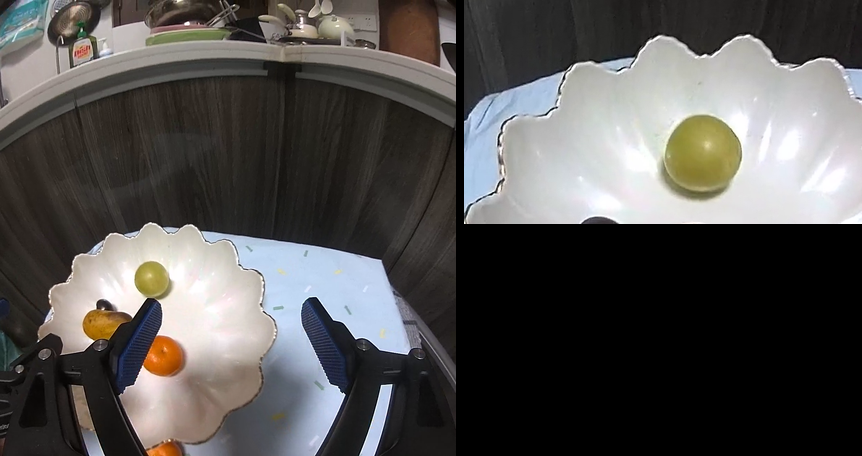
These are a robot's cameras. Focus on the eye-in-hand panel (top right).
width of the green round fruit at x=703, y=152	4.8 cm.
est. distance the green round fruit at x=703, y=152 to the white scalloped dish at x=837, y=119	10.7 cm.
